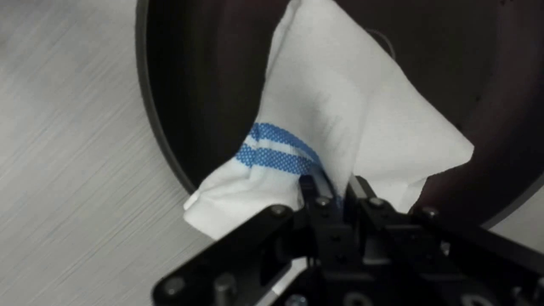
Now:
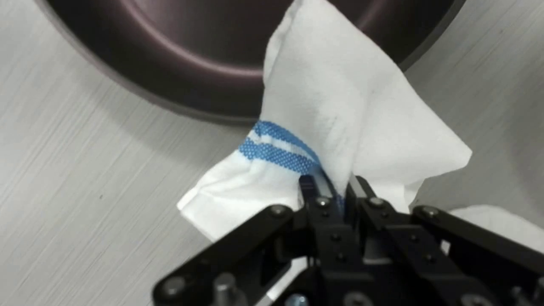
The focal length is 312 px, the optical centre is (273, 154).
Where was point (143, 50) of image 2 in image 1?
hidden
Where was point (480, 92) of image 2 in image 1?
hidden
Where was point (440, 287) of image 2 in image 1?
on the gripper
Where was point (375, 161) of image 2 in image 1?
moved
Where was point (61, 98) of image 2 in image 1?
[140, 199]
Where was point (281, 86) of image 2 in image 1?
moved
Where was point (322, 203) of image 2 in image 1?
on the gripper
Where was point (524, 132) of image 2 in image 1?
hidden
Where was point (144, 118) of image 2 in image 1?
hidden
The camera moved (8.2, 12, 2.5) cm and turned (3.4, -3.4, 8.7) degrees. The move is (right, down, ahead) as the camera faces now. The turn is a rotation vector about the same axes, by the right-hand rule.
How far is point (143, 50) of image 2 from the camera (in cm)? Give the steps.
Same point in image 1: hidden, so can't triangulate
Estimated depth ≈ 23.3 cm
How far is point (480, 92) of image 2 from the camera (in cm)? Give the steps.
Same point in image 1: hidden, so can't triangulate
Estimated depth ≈ 27.4 cm
